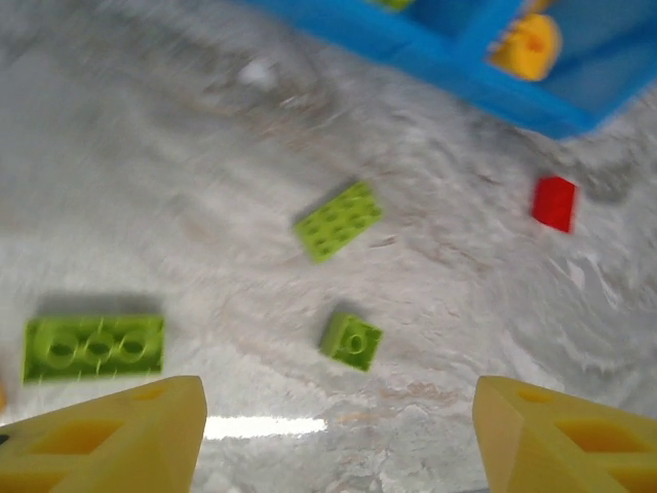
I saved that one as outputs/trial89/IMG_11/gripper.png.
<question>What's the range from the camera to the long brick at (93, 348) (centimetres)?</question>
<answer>20.7 centimeters</answer>
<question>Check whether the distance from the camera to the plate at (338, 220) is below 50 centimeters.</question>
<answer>Yes</answer>
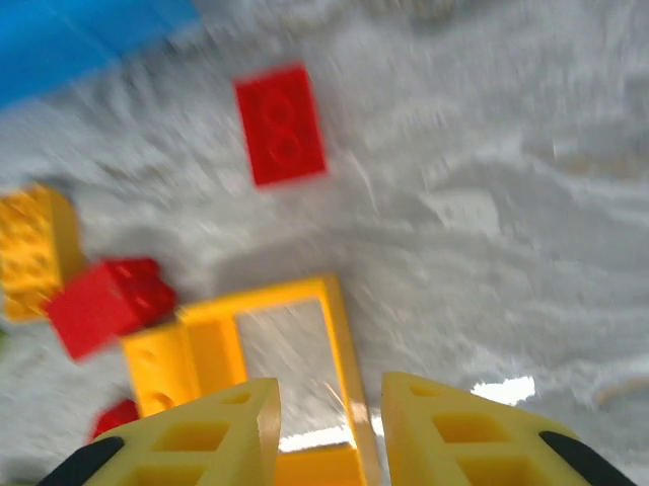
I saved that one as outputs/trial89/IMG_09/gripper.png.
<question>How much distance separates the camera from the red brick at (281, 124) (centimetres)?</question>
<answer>16.6 centimeters</answer>
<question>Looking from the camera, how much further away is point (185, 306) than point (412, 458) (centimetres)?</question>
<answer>13.2 centimeters</answer>
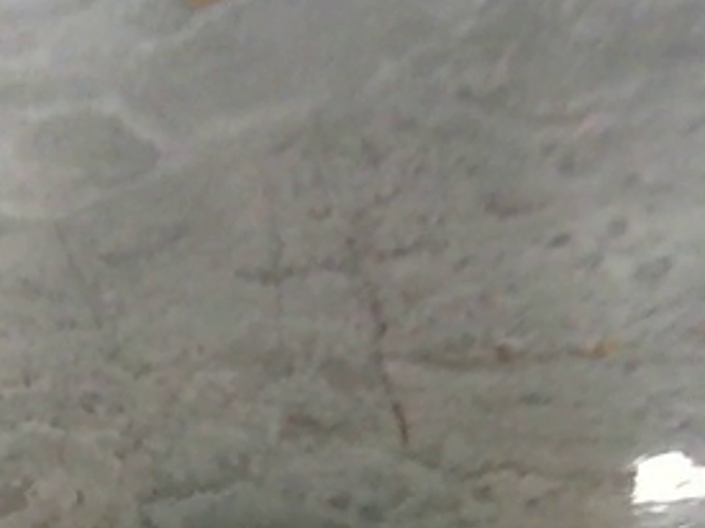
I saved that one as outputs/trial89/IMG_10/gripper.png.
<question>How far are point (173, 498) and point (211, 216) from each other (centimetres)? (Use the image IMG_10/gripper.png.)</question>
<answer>2.8 centimeters</answer>
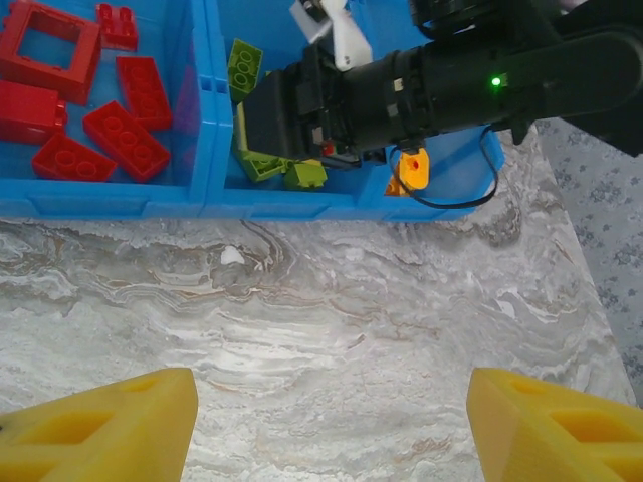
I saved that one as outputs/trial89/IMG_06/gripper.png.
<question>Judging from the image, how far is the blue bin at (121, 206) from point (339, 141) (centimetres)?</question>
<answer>16.5 centimeters</answer>
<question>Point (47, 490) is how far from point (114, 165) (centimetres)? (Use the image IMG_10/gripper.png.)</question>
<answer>3.3 centimeters</answer>
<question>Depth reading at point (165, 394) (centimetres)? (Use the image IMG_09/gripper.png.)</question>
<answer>16.8 centimeters</answer>
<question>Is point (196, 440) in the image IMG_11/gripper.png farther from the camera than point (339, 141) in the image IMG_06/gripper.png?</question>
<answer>No</answer>
